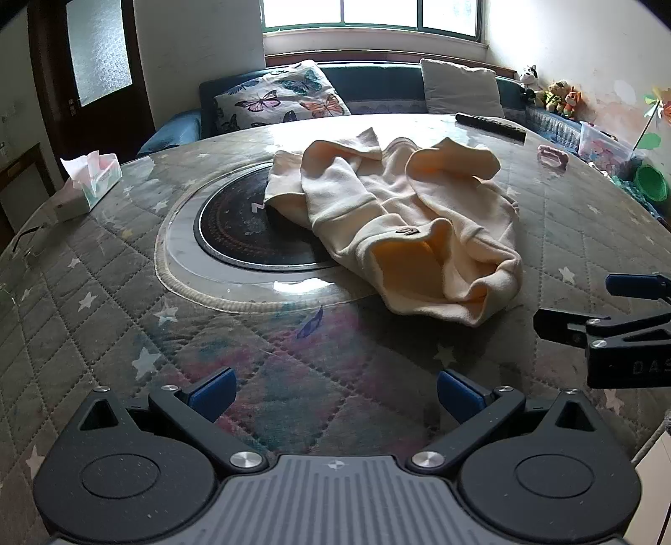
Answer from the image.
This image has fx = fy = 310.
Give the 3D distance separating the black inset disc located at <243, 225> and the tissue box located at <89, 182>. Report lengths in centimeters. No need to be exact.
31
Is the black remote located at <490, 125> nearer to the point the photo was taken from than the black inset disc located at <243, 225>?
No.
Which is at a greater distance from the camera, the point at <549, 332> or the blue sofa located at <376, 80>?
blue sofa located at <376, 80>
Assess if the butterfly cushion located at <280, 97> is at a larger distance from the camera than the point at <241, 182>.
Yes.
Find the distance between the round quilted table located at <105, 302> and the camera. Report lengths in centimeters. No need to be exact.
22
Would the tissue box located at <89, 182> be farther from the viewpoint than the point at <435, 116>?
No.
